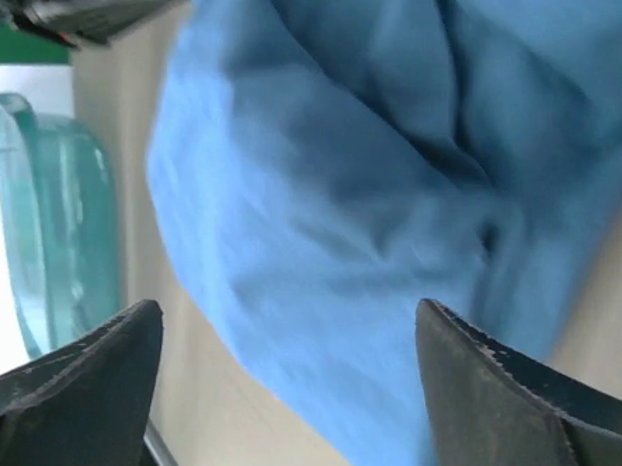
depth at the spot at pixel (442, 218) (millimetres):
194
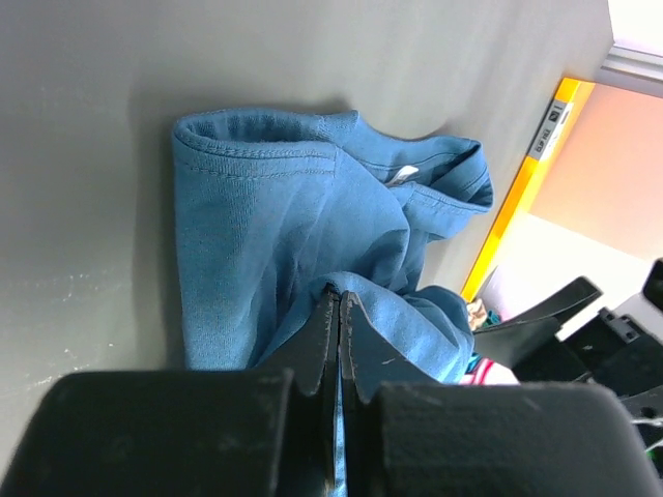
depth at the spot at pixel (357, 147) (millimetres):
185
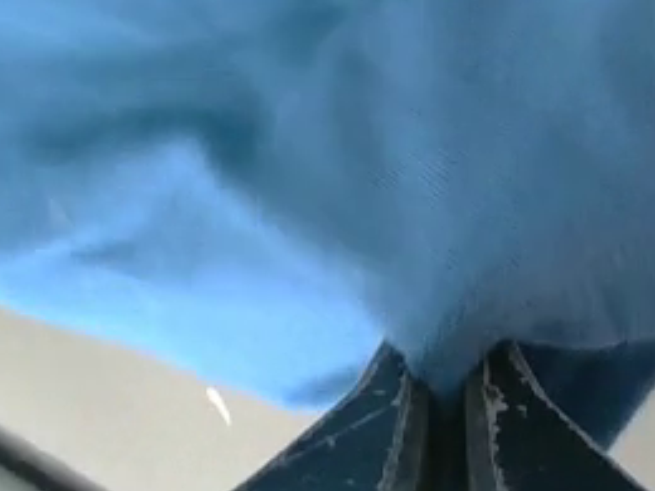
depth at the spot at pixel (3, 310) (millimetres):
378
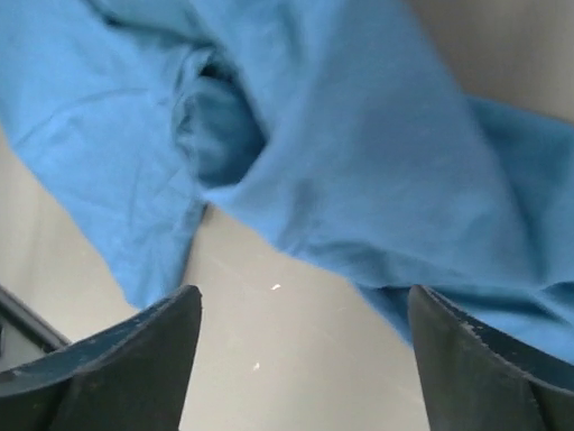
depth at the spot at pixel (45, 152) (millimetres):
368
